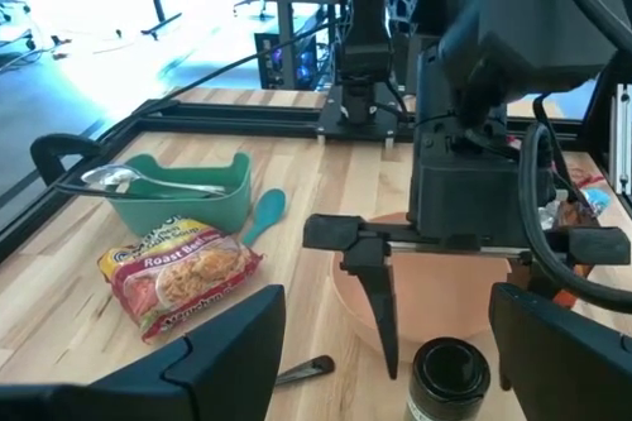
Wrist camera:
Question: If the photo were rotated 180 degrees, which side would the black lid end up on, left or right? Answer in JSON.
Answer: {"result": "left"}

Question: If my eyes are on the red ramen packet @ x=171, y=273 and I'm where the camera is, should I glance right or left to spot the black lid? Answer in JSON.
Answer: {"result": "right"}

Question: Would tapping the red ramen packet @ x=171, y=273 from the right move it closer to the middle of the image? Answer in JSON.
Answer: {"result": "no"}

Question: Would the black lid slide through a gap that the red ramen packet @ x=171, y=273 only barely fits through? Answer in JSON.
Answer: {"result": "yes"}

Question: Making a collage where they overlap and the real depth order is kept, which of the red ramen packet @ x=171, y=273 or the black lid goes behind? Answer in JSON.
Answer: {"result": "the red ramen packet"}

